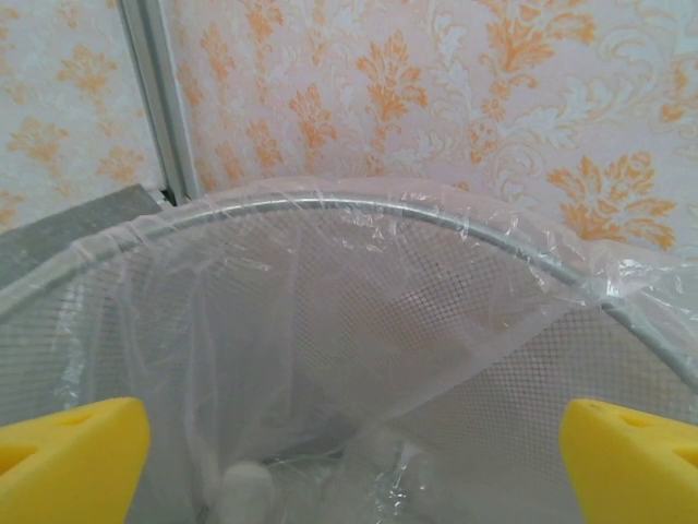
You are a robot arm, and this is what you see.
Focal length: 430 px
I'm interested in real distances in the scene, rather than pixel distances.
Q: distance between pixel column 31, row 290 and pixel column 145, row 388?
Roughly 5.4 cm.
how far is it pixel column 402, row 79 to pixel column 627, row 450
It comes to 22.7 cm.
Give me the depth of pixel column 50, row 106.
Approximately 45.8 cm.
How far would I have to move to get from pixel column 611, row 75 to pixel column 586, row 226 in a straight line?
The distance is about 7.0 cm.
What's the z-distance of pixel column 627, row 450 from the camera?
The depth is 7.3 cm.
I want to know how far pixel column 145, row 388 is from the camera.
16.4 cm from the camera.
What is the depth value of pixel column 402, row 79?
Looks like 25.1 cm.
